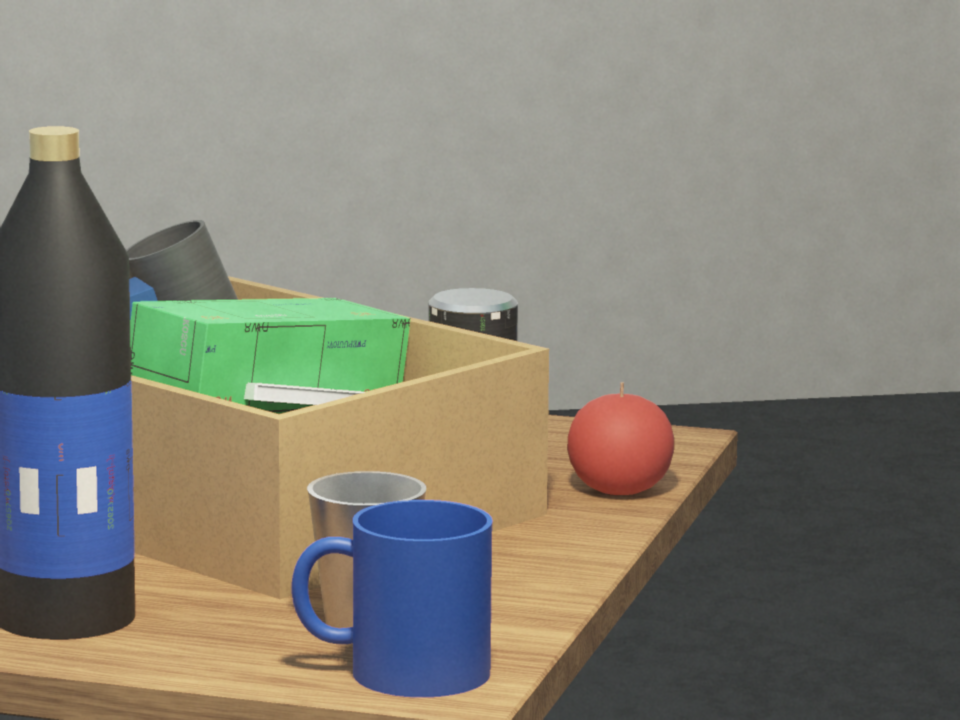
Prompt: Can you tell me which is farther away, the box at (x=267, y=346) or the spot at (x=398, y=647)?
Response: the box at (x=267, y=346)

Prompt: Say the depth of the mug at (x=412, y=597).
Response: 6.1 feet

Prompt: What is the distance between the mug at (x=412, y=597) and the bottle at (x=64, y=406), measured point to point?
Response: 0.8 feet

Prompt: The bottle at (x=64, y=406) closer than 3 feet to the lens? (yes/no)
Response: no

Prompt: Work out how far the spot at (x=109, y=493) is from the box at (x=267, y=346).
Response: 0.8 feet

